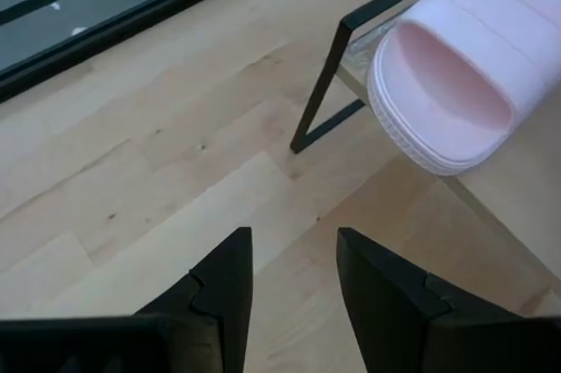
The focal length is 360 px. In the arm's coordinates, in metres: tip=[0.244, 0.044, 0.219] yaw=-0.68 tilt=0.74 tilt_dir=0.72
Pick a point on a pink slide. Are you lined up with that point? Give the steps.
Pink slide: at (485, 44)
Where the gripper would land if lowered straight down: (235, 292)
Gap right in the image ≈ 0.120 m
Gap up in the image ≈ 0.119 m
Image right, in the arm's axes = (cos(yaw), sin(yaw)) = (cos(-0.68), sin(-0.68)) = (0.778, -0.629)
Image up, in the arm's axes = (-sin(yaw), cos(yaw)) = (0.629, 0.778)
Move = gap right × image right + gap up × image up = 0.120 × (0.778, -0.629) + 0.119 × (0.629, 0.778) = (0.168, 0.017) m
New position = tip + move = (0.244, 0.044) + (0.168, 0.017) = (0.412, 0.061) m
Distance to move = √(0.168² + 0.017²) = 0.169 m
Lined up (within 0.02 m)? 0.169 ≥ 0.02, so no
